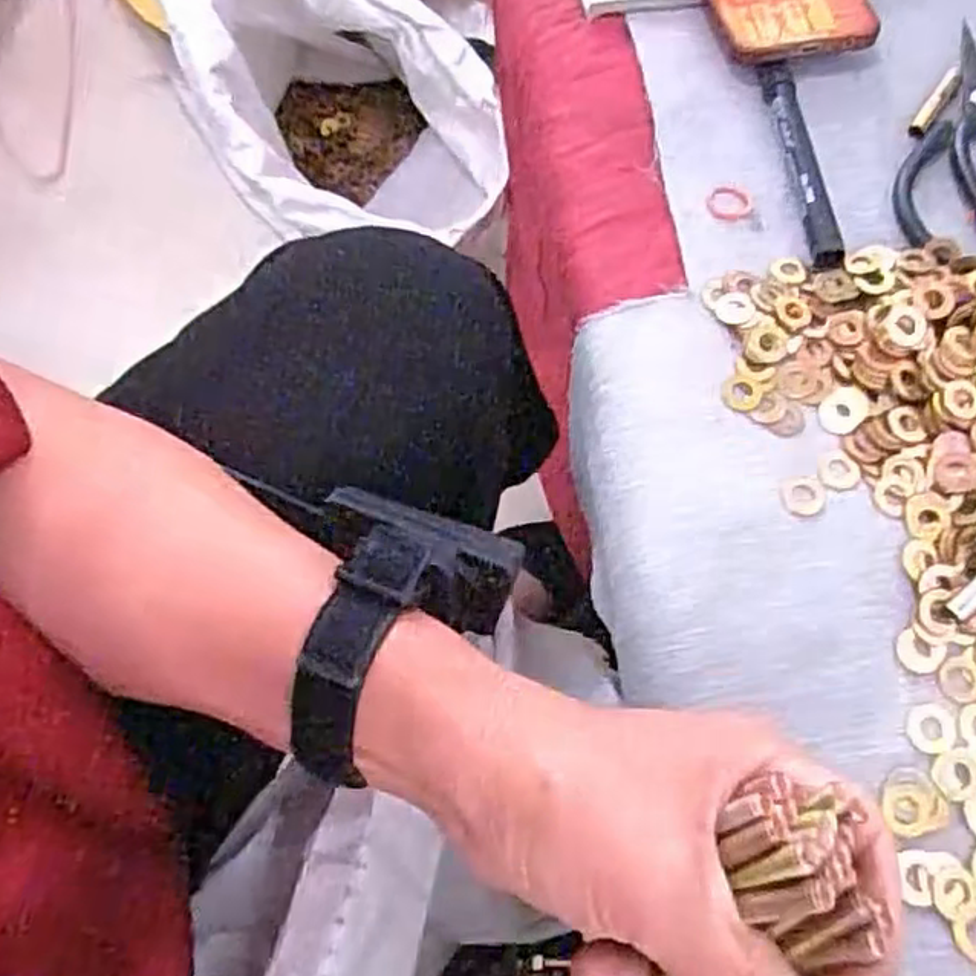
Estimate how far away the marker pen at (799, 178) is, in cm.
42.6
